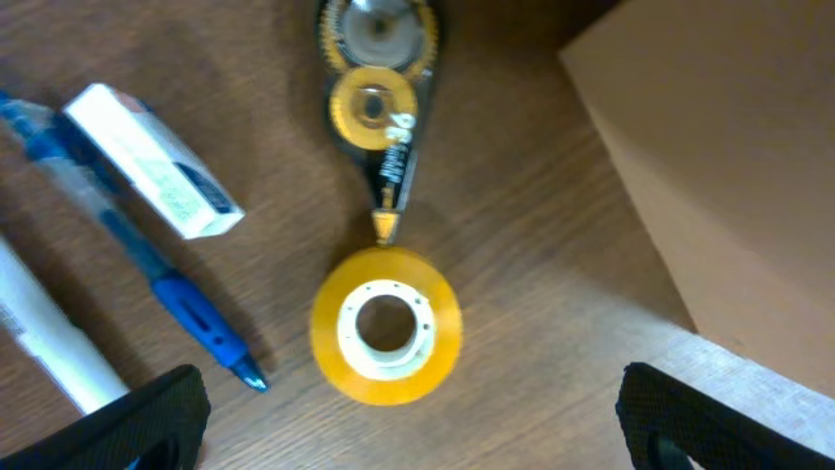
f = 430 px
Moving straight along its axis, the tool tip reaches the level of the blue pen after 8 cm.
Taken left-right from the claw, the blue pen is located 13 cm to the left.
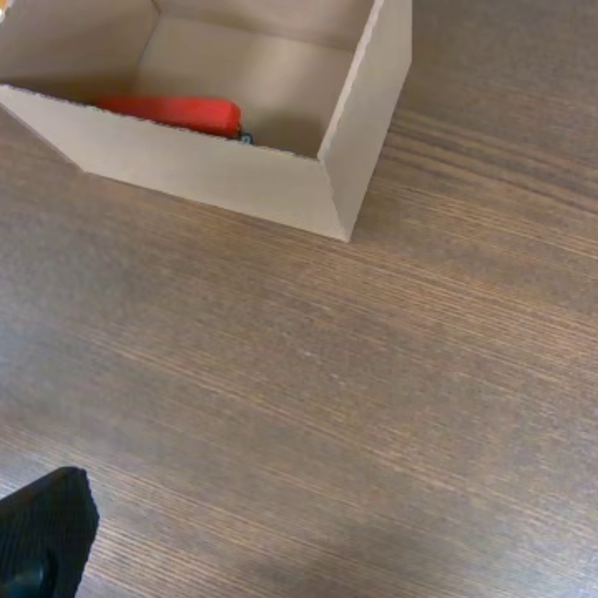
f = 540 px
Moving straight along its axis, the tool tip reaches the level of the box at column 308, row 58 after 33 cm.
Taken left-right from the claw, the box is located 3 cm to the left.
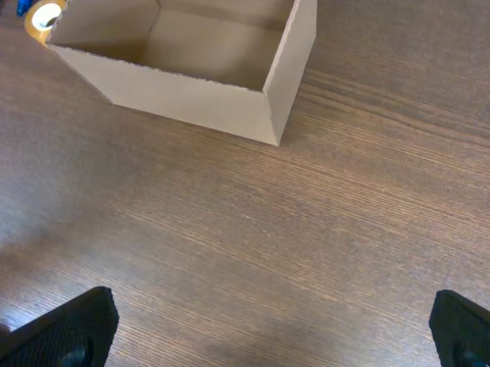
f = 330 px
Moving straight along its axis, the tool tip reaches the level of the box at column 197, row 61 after 32 cm.
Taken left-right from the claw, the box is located 9 cm to the left.
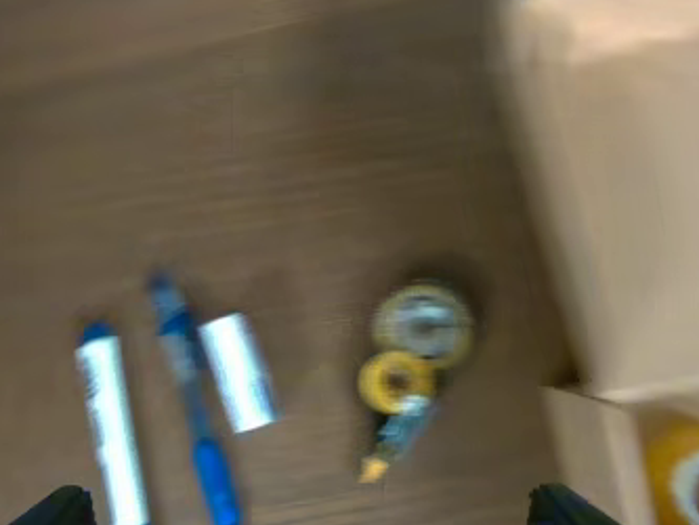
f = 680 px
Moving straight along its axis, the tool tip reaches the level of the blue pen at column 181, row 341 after 22 cm.
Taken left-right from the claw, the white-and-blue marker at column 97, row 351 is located 11 cm to the left.
